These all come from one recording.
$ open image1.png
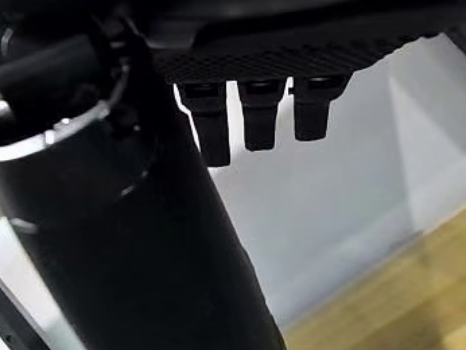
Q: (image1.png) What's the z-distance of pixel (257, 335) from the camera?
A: 8.2 cm
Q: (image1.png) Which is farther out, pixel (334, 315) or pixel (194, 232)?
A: pixel (334, 315)
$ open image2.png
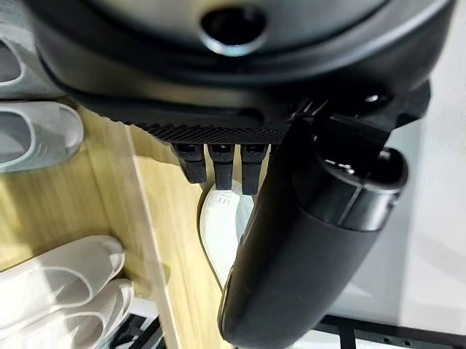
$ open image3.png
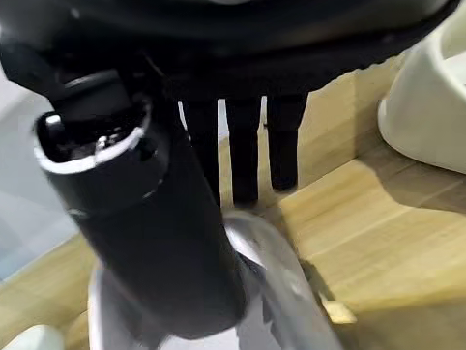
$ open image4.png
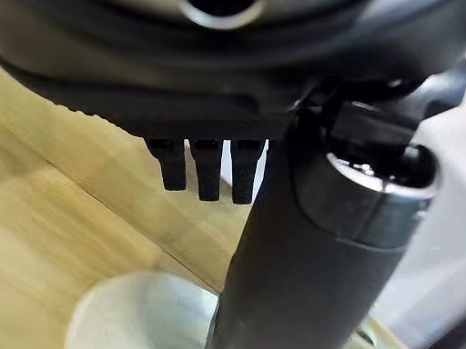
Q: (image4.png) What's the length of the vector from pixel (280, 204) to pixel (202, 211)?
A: 15.6 cm
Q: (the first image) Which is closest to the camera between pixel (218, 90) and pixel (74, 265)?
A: pixel (74, 265)
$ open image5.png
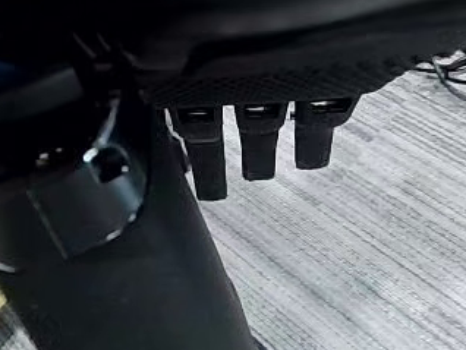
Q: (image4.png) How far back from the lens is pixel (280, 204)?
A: 6.9 cm
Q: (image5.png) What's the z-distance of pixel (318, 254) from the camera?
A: 55.9 cm
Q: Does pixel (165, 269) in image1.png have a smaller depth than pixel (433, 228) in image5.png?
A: yes
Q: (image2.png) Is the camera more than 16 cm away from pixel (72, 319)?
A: yes
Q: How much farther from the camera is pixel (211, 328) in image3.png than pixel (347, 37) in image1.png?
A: 2.2 cm
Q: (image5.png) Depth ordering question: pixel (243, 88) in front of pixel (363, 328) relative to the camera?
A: yes
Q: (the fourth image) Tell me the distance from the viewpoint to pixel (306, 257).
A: 6.7 cm
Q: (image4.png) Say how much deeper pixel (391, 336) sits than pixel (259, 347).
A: 16.5 cm
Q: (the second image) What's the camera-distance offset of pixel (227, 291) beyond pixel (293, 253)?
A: 2.5 cm
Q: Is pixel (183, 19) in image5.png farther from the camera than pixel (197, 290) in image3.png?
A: no
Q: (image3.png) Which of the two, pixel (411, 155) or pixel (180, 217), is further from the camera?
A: pixel (411, 155)
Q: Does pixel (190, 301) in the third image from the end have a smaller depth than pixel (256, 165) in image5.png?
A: yes
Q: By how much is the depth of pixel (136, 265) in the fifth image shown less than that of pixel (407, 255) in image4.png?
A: 23.2 cm
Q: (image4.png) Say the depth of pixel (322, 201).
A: 6.1 cm
